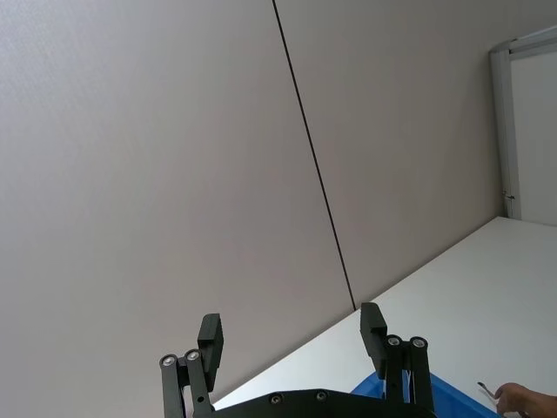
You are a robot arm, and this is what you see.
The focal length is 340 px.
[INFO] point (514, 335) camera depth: 46.3 cm.
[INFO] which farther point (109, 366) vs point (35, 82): Point (109, 366).
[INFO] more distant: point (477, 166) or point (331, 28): Point (477, 166).
